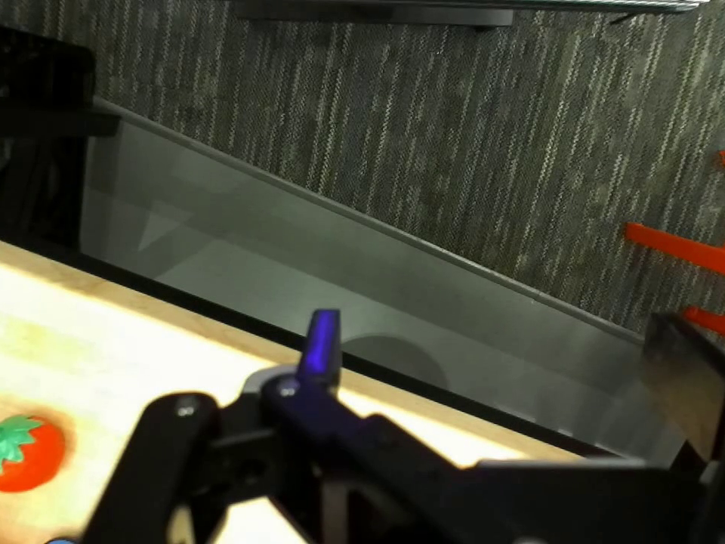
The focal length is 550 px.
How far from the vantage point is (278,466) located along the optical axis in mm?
115

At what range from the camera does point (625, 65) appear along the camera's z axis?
125.9cm

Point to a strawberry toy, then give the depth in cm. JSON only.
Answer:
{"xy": [21, 454], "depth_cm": 36.1}

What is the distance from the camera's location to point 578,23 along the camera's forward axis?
124.5 centimetres

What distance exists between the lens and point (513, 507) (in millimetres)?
76

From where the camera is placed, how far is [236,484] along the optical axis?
0.113 metres

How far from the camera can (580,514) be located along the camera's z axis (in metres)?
0.082

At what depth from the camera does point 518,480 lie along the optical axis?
9.0 centimetres

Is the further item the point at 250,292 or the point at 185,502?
the point at 250,292

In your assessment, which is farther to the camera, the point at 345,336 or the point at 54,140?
the point at 345,336

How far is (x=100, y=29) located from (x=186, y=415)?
1.416m

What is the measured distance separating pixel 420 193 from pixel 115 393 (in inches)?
40.77

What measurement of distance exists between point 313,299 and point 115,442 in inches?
40.46

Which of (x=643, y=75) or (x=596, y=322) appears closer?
(x=643, y=75)

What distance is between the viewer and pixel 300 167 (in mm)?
1329

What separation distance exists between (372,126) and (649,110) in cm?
65.6

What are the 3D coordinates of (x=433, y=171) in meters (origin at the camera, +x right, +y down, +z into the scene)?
(0.170, -0.241, 1.318)

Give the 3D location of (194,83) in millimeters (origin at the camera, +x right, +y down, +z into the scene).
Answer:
(-383, -432, 1295)
